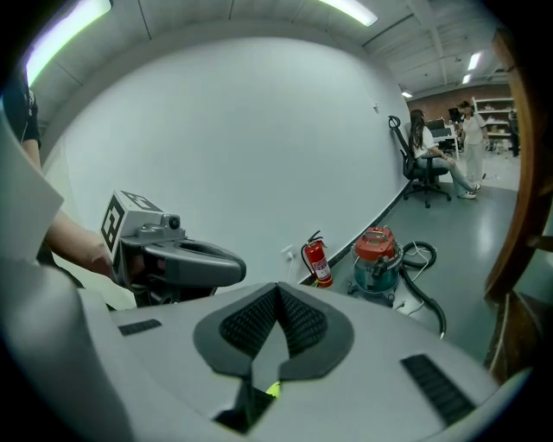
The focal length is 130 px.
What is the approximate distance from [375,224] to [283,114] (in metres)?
1.445

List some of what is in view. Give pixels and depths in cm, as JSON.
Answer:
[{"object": "vacuum cleaner", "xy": [378, 257], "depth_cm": 54.5}]

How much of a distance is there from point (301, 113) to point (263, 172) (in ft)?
1.791

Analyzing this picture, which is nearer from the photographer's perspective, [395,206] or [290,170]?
[290,170]

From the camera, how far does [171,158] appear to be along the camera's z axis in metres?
0.568

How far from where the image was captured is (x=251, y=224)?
80.0 cm

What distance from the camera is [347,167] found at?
39.58 inches

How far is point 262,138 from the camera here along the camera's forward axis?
72.9 centimetres

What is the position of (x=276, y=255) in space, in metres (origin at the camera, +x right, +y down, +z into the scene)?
(-0.007, 0.257, 0.896)

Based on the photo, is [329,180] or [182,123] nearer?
[182,123]

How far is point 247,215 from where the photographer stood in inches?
30.80

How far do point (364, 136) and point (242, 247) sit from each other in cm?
152.0

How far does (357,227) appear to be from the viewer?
116.9 centimetres

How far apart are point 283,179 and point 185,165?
59.9 cm

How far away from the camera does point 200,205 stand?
2.220 ft

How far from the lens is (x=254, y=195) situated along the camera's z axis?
2.549 feet

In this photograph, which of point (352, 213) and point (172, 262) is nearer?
point (172, 262)

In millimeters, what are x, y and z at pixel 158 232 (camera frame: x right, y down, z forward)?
(-143, 17, 124)
